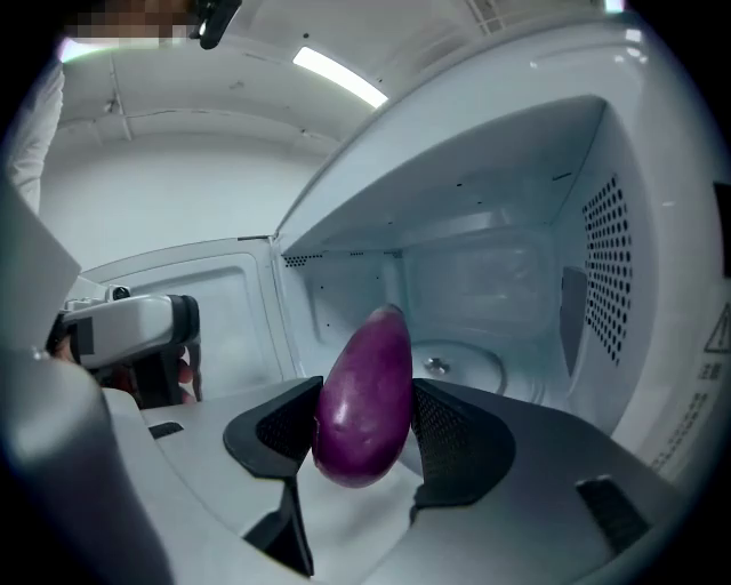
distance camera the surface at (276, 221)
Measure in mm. 2054 mm
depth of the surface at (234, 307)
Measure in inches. 8.0 in
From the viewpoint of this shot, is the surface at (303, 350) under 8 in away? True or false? false
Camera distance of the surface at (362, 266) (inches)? 12.8 in
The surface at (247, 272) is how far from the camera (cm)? 20.7 cm
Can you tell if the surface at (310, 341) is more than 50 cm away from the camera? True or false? false
